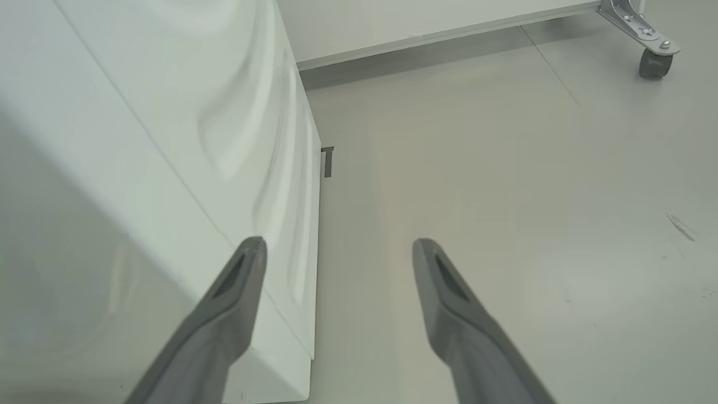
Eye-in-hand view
| range to the washing machine at (87, 168) | 0.14 metres. |
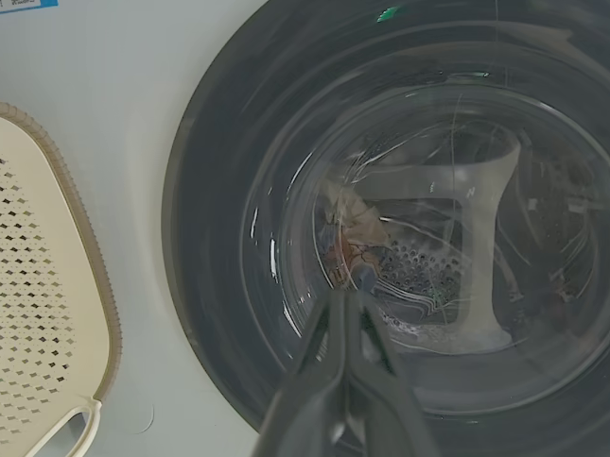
| range to point (139, 198) | 0.39 metres. |
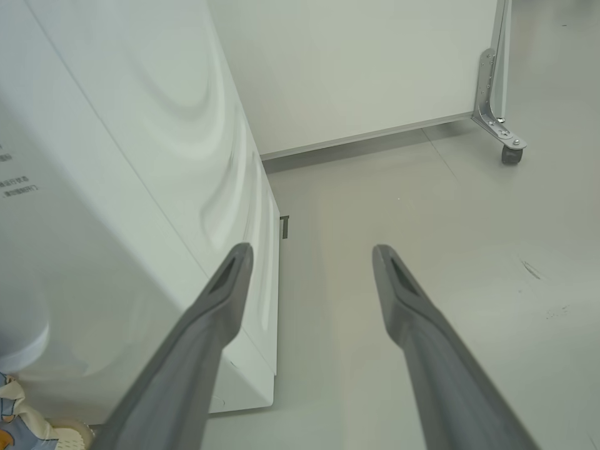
| range to the caster at (510, 153) | 0.69 metres. |
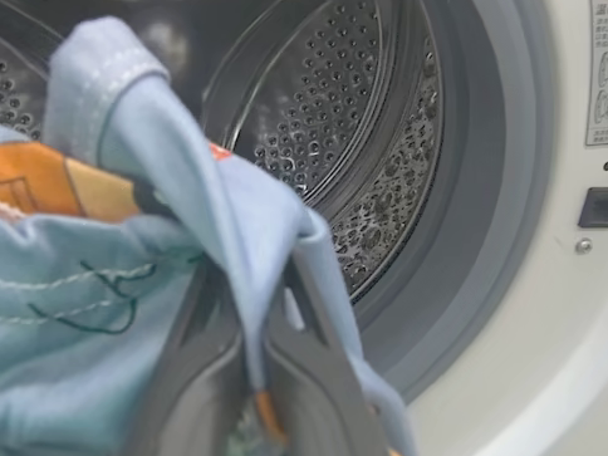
| range to point (413, 302) | 0.31 metres. |
